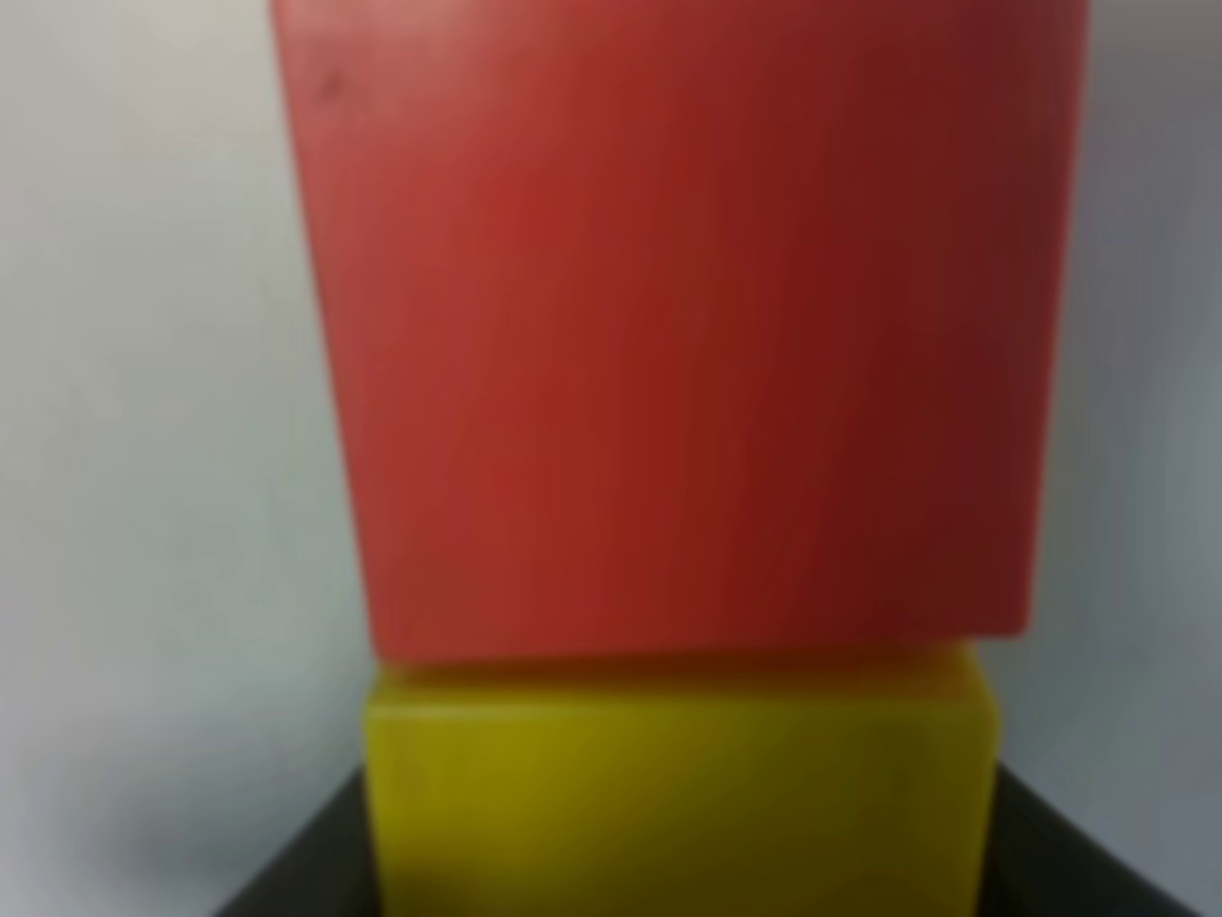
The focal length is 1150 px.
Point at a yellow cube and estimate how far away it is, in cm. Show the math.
Position in the image: (678, 786)
Edges: (367, 779), (993, 779)
Apparent size = 993 - 367 = 626 px
True size ≈ 4.5 cm
Distance = focal length · true size / apparent size = 1150 · 4.5 / 626 = 8.3 cm
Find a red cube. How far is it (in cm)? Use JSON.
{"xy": [667, 325], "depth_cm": 7.2}
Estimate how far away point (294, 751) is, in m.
0.12
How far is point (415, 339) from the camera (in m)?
0.07
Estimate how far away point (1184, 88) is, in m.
0.09
